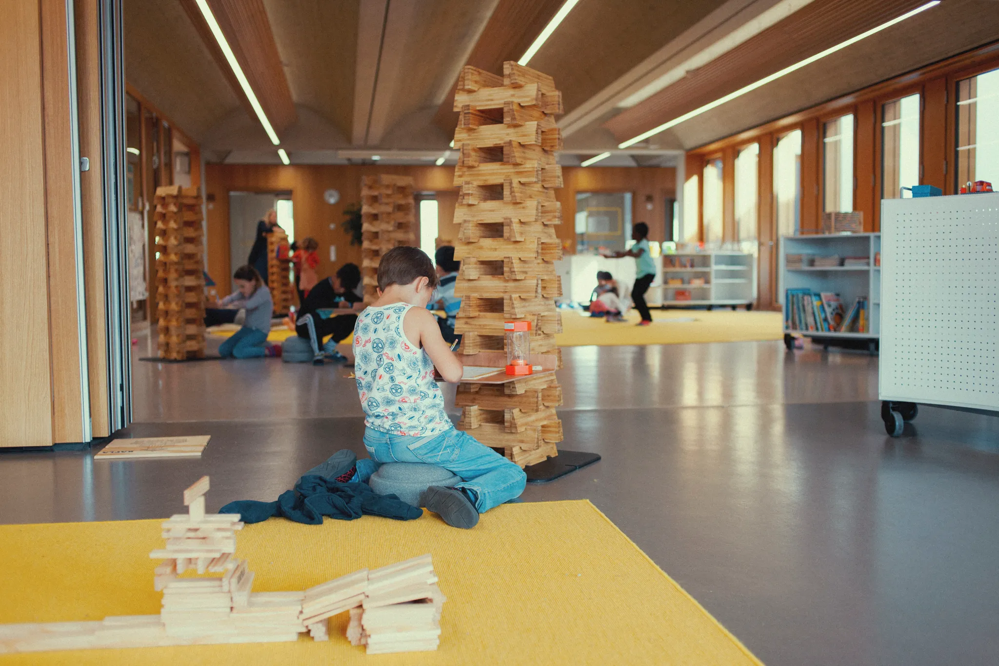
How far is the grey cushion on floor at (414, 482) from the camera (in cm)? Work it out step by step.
Endpoints: (369, 484), (461, 479)
Actual size: about 36.9 cm
Size in pixels = sqrt((461 - 369)^2 + (484 - 479)^2) = 92 px
Focal length: about 850 px
Depth = focal length * actual size / size in pixels = 850 * 36.9 / 92 = 340.9 cm
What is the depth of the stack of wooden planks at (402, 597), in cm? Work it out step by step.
Endpoints: (396, 562), (396, 652)
Actual size: about 22.5 cm
Size in pixels = 652 - 562 = 90 px
Depth = focal length * actual size / size in pixels = 850 * 22.5 / 90 = 212.5 cm
